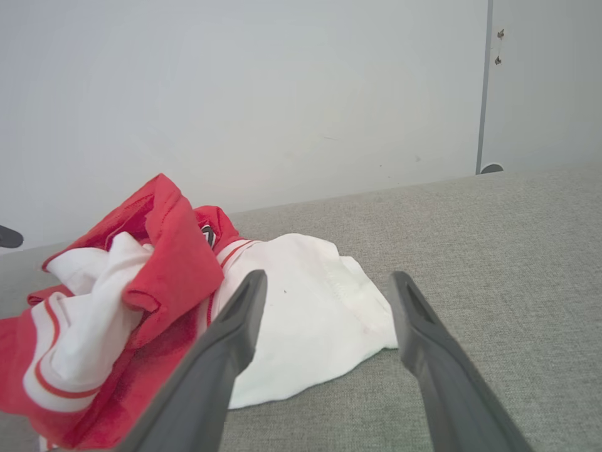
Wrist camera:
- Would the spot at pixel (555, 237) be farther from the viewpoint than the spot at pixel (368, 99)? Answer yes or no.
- No.
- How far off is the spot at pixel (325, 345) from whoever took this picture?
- 16.9 cm.
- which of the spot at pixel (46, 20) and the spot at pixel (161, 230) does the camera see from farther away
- The spot at pixel (46, 20).
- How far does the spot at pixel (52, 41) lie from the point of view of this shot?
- 43.9 cm.
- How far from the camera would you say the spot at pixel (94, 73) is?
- 45.8 cm.
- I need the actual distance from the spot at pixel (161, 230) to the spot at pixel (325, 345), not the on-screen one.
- 11.1 cm.
